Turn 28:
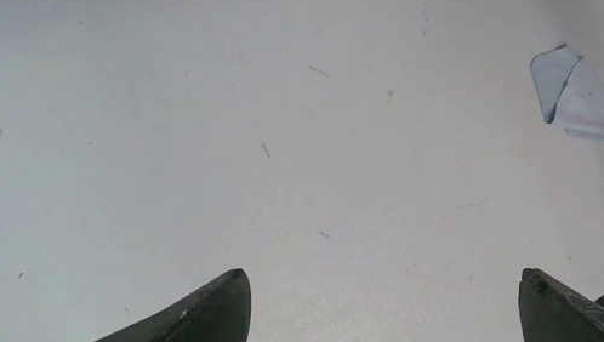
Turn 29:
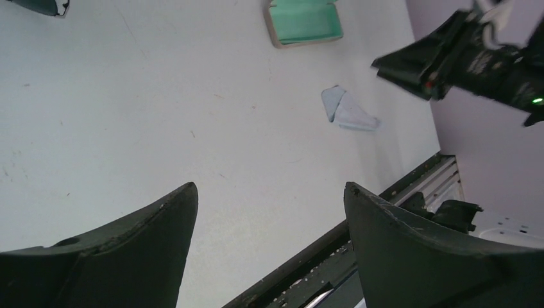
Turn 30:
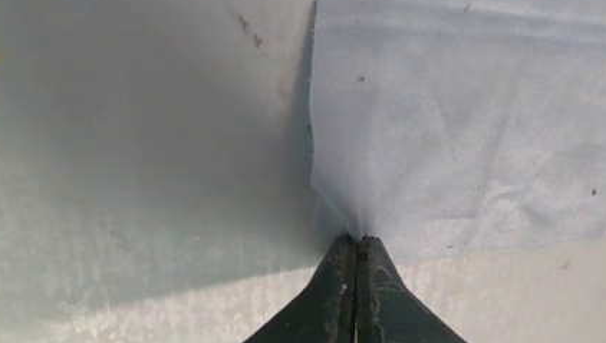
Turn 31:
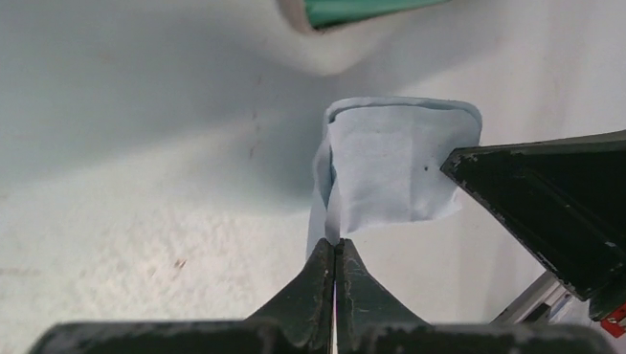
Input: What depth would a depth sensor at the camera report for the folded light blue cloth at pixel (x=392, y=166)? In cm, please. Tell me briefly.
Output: Roughly 17.8 cm from the viewpoint.
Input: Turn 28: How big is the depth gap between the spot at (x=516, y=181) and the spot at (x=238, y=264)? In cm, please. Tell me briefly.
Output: Roughly 8.7 cm farther from the camera.
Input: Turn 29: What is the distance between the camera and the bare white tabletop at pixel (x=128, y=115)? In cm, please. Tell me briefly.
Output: Approximately 32.7 cm.
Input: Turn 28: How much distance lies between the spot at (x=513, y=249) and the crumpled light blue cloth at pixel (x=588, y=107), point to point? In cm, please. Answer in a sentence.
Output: It's about 16.2 cm.
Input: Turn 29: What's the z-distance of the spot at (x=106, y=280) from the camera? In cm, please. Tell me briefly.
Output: 6.8 cm.
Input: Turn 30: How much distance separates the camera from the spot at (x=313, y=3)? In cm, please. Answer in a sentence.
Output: It's 11.6 cm away.
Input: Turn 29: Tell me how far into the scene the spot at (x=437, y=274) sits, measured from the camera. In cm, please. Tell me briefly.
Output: Depth: 6.5 cm.
